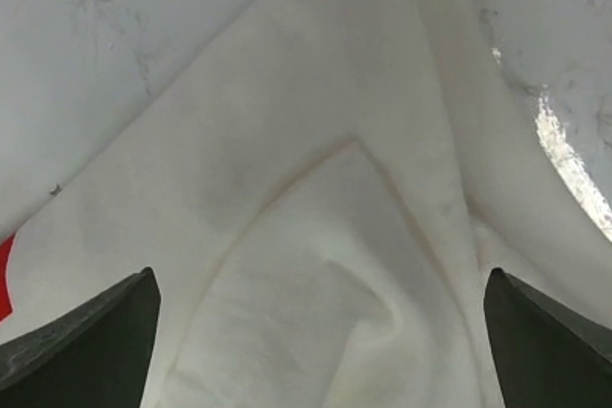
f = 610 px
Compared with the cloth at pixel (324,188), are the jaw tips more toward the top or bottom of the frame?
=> bottom
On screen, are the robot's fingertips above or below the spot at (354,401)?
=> above
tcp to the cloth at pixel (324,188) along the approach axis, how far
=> 4.7 centimeters
